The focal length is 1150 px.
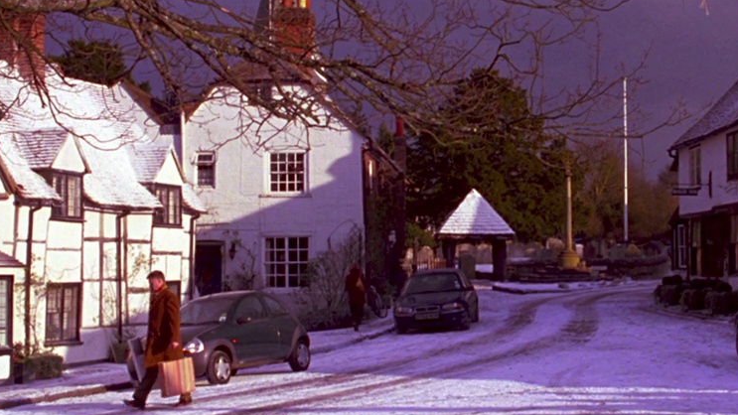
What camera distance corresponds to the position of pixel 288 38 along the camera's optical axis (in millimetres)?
8444

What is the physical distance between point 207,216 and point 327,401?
23.9m

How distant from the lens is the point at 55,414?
55.5 feet

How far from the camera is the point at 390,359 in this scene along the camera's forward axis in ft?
77.0

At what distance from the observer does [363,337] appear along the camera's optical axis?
31.3 m

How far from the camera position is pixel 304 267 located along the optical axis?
39.2 m

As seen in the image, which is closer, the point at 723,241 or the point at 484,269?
the point at 723,241

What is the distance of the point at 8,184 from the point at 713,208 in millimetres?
26032

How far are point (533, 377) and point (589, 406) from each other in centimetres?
359

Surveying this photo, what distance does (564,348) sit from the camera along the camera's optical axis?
78.2 ft

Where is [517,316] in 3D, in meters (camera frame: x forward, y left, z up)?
(35.20, -4.53, -3.30)

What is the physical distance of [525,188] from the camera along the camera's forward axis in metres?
69.5

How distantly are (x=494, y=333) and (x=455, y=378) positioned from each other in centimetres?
1071

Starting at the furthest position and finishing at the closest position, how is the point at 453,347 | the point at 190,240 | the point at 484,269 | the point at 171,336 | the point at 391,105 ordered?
the point at 484,269, the point at 190,240, the point at 453,347, the point at 171,336, the point at 391,105

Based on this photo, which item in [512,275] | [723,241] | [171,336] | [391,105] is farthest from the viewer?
[512,275]

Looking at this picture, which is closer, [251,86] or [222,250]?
[251,86]

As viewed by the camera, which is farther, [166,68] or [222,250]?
[222,250]

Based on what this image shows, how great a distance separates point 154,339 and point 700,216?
31.8 meters

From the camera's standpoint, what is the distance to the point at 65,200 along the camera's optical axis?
89.9 feet

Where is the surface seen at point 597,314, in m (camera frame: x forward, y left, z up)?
(34.79, -6.85, -3.20)

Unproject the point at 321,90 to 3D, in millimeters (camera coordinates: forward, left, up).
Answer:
(8253, 342, 837)

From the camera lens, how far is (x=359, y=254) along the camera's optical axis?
127 ft

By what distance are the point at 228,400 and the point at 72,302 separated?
1163cm
